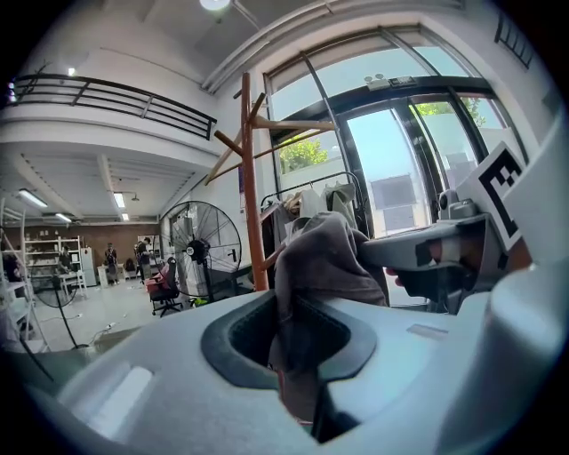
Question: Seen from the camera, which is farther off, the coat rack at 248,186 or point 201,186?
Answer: point 201,186

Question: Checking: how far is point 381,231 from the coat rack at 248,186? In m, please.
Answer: 1.39

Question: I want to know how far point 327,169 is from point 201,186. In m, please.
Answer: 2.46

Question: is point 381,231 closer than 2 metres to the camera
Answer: yes

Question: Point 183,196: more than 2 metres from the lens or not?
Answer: yes

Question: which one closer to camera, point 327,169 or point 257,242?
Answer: point 257,242

